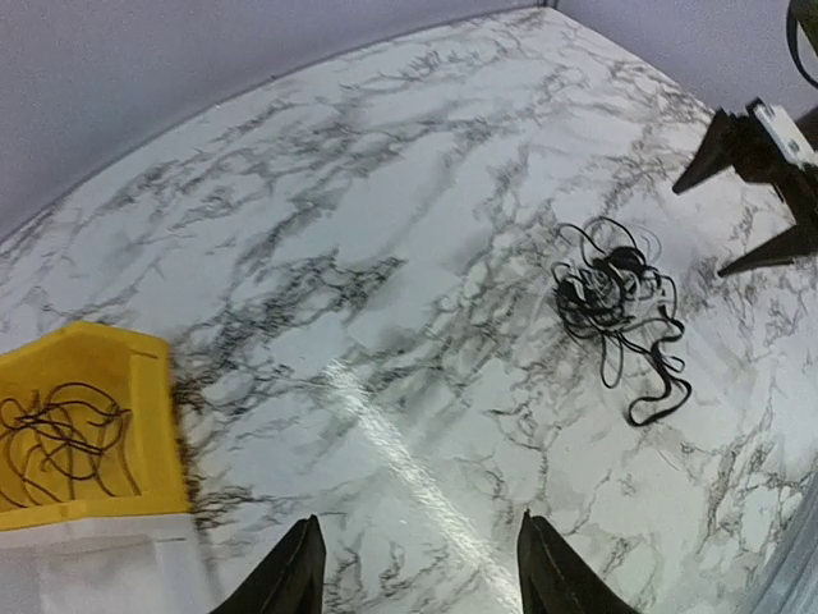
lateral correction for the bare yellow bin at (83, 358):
left
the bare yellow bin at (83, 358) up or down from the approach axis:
down
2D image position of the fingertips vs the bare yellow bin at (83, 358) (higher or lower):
lower
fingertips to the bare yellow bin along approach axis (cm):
13
